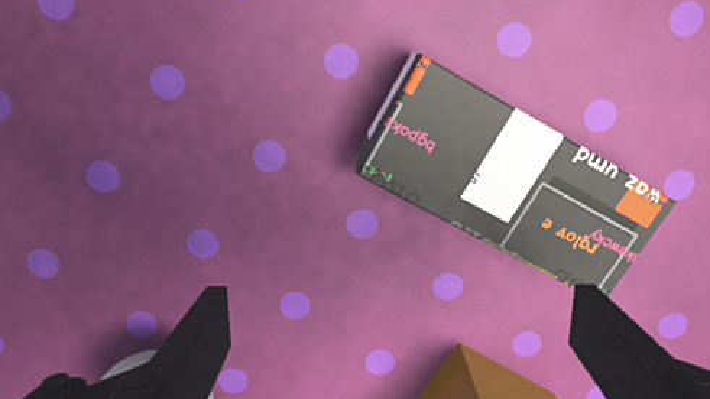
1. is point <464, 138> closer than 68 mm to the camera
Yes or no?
no
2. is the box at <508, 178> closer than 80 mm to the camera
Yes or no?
no
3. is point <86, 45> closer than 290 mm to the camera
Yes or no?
yes
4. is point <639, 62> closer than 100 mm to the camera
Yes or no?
no
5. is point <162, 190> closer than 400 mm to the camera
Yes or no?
yes
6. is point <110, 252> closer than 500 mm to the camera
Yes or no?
yes
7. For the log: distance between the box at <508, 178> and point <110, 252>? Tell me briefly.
About 157 mm, straight-line.
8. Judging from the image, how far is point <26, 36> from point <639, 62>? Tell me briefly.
About 225 mm, straight-line.
